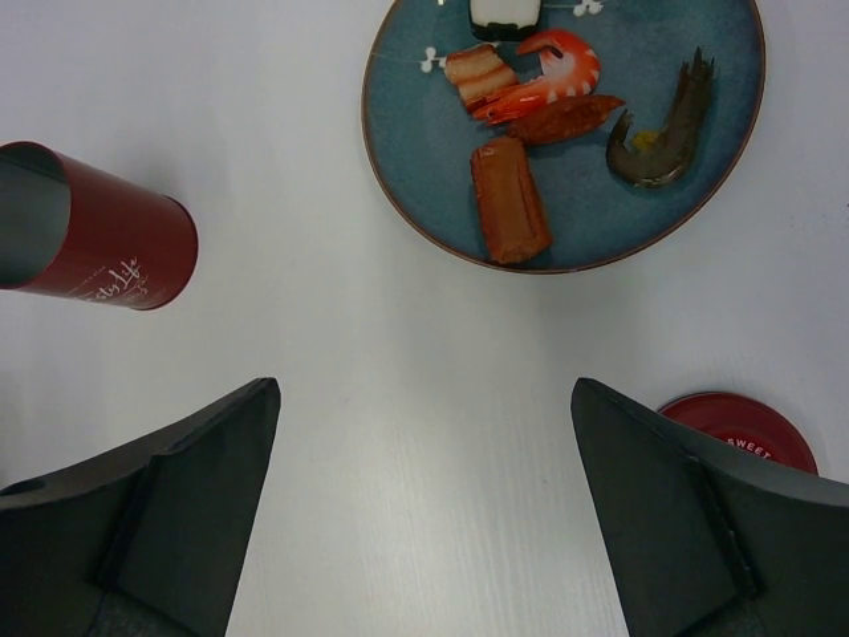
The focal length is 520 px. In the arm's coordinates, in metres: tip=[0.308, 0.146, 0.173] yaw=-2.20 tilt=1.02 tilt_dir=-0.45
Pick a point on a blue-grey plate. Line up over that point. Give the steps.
Blue-grey plate: pixel (422, 136)
Spot straight below the gripper: (506, 390)
Gap right in the picture ≈ -0.043 m
Gap up in the picture ≈ 0.153 m
Picture right, in the arm's axes = (cos(yaw), sin(yaw)) = (cos(-2.20), sin(-2.20)) = (-0.589, -0.808)
Picture up, in the arm's axes = (-sin(yaw), cos(yaw)) = (0.808, -0.589)
Move = gap right · picture right + gap up · picture up = -0.043 · (-0.589, -0.808) + 0.153 · (0.808, -0.589) = (0.149, -0.055) m
Goal = tip + move = (0.308, 0.146) + (0.149, -0.055) = (0.457, 0.091) m
Distance to move = √(0.149² + (-0.055)²) = 0.159 m
Already lined up (within 0.02 m)? 0.159 ≥ 0.02, so no
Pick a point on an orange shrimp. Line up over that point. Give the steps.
Orange shrimp: pixel (571, 73)
Spot straight below the gripper: (506, 390)
Gap right in the picture ≈ 0.045 m
Gap up in the picture ≈ 0.176 m
Picture right, in the arm's axes = (cos(yaw), sin(yaw)) = (cos(-2.20), sin(-2.20)) = (-0.589, -0.808)
Picture up, in the arm's axes = (-sin(yaw), cos(yaw)) = (0.808, -0.589)
Move = gap right · picture right + gap up · picture up = 0.045 · (-0.589, -0.808) + 0.176 · (0.808, -0.589) = (0.116, -0.140) m
Goal = tip + move = (0.308, 0.146) + (0.116, -0.140) = (0.424, 0.006) m
Distance to move = √(0.116² + (-0.140)²) = 0.182 m
Already lined up (within 0.02 m)? 0.182 ≥ 0.02, so no
